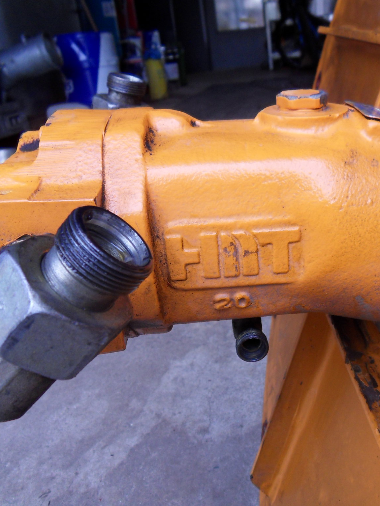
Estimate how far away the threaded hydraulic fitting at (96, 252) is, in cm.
18.1
